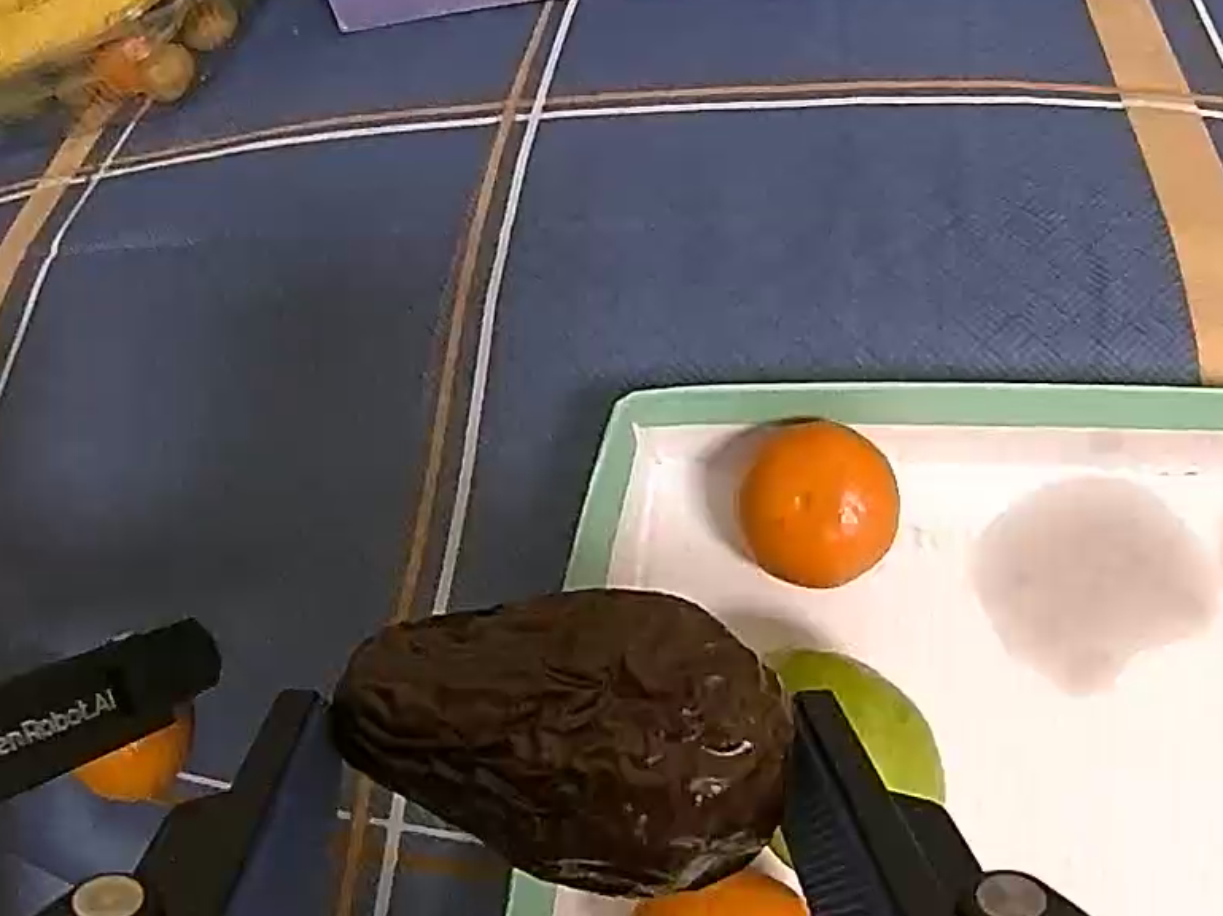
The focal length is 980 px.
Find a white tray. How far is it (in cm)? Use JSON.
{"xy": [1184, 800], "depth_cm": 17.0}
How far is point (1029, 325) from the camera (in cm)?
22.7
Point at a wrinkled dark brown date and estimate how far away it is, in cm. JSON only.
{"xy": [600, 735], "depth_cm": 10.1}
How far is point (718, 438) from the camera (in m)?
0.23
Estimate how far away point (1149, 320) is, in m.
0.22
